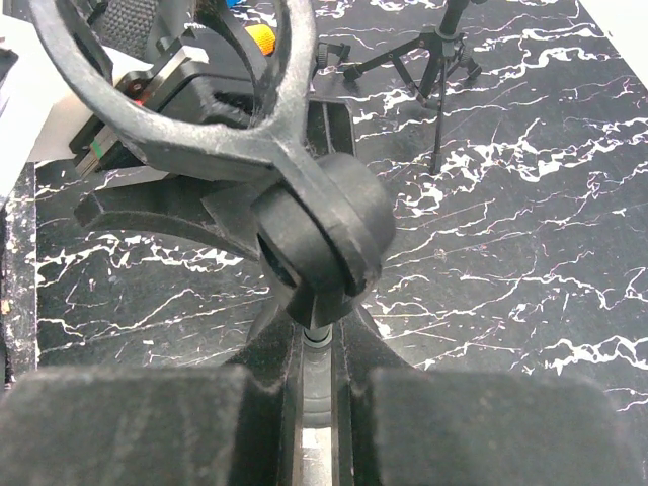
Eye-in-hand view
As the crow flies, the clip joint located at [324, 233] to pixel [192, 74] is 7.8 centimeters.
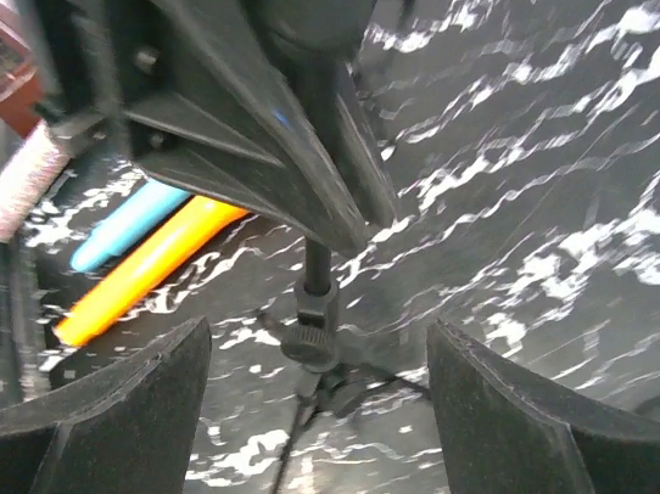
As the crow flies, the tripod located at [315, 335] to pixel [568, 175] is 28.0 centimeters.
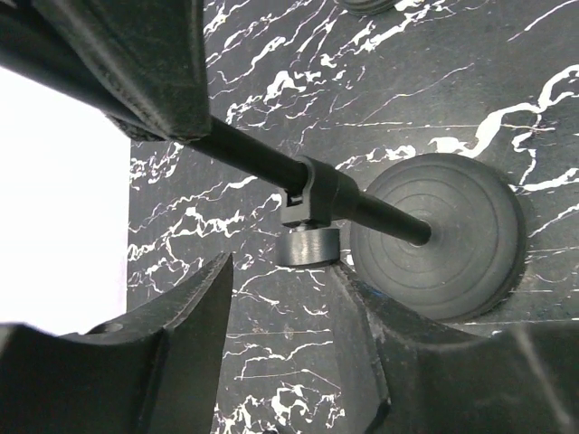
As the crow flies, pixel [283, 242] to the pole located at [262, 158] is 3.8 centimeters.
